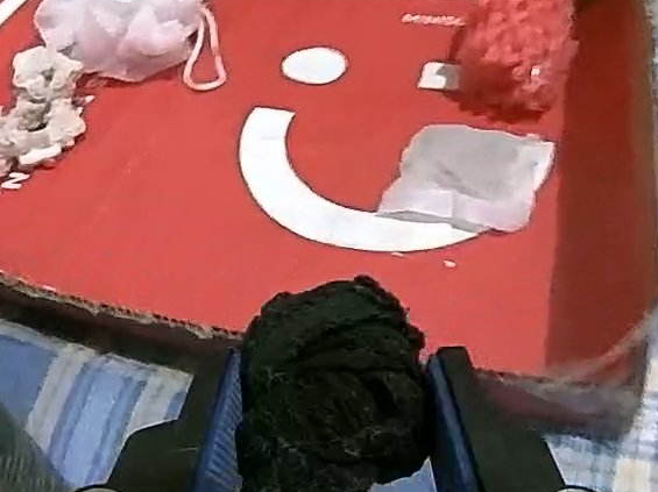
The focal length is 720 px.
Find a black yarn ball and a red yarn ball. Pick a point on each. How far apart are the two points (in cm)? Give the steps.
Black yarn ball: at (332, 376), depth ≈ 11.1 cm
Red yarn ball: at (513, 50), depth ≈ 29.3 cm
Gap in the image plane ≈ 11.6 cm
Depth gap = 29.3 - 11.1 = 18.2 cm
Straight-line distance = √(gap in the image plane² + depth gap²) = √(11.6² + 18.2²) = 21.6 cm
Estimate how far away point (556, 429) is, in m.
0.204
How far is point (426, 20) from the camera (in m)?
0.386
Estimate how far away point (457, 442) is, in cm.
9.3
